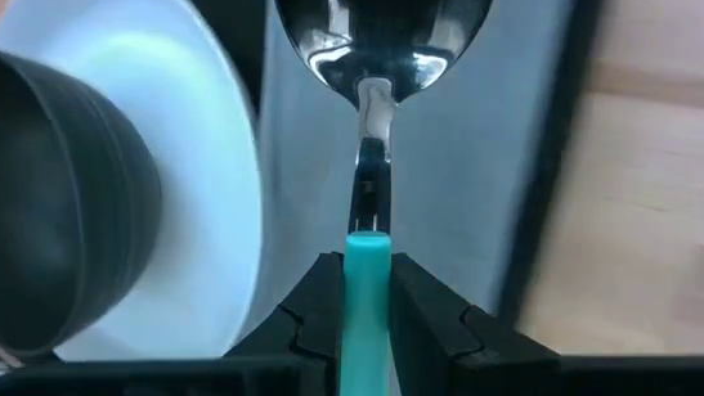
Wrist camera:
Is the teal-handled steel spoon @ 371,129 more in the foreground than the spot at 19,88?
yes

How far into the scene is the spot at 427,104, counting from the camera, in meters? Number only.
0.179

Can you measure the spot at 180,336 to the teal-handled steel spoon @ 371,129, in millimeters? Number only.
218

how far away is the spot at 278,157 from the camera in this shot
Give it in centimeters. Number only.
20.9

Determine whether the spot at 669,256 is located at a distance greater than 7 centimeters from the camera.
yes

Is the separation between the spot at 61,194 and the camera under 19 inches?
yes

